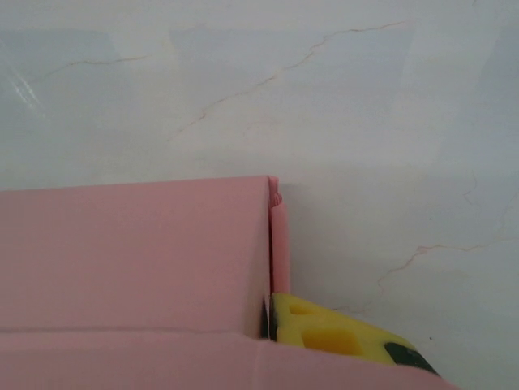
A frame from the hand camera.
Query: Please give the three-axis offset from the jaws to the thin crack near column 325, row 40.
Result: right by 5.5 cm; up by 6.9 cm; forward by 23.7 cm
